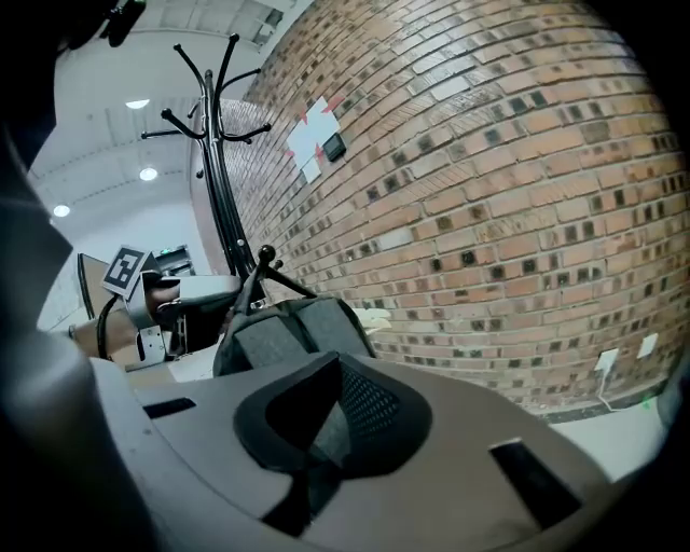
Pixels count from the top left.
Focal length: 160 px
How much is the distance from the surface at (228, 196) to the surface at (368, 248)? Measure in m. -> 0.49 m
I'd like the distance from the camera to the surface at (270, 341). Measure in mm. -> 175 mm
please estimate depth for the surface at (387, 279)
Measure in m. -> 0.61 m
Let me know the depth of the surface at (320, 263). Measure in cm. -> 83 cm
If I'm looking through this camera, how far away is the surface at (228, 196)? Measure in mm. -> 250 mm
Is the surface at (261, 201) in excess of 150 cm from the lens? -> nope
